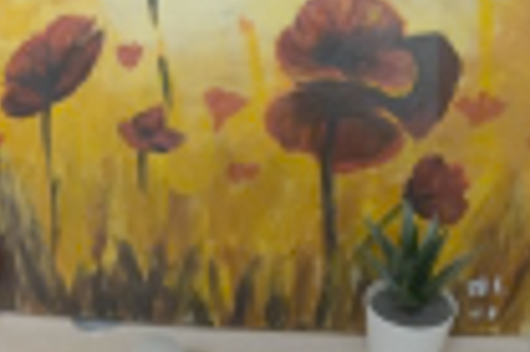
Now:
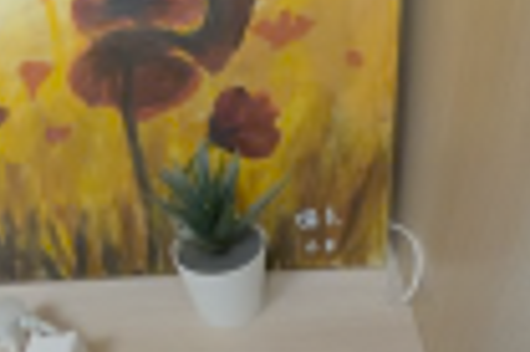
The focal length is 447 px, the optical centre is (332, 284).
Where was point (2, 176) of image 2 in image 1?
[162, 205]
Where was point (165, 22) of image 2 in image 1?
[375, 82]
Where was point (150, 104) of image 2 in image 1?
[350, 159]
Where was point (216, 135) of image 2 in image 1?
[412, 198]
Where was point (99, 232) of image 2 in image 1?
[269, 280]
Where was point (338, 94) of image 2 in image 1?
[520, 173]
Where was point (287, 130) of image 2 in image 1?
[474, 202]
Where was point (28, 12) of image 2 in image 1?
[222, 37]
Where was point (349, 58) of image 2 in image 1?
out of view
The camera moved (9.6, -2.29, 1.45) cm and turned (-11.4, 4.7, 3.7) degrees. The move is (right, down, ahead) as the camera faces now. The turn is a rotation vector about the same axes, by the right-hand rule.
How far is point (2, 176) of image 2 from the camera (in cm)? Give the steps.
In image 1: (162, 205)
Lens distortion: too large to triangulate
Depth ≈ 25.3 cm
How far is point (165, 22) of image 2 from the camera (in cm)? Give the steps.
In image 1: (375, 82)
Lens distortion: too large to triangulate
Depth ≈ 21.7 cm
